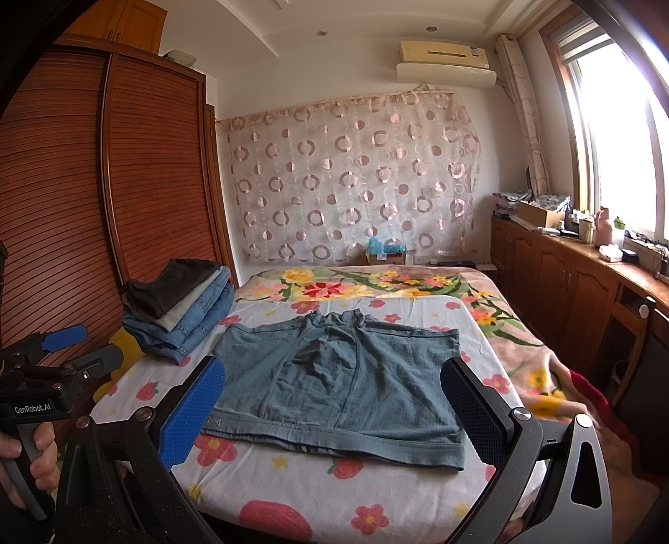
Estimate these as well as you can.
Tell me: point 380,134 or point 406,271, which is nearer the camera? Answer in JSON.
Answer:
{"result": "point 406,271"}
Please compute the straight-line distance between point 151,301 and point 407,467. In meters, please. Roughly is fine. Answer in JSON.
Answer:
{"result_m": 0.4}
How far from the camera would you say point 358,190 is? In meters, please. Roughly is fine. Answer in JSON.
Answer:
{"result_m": 2.3}
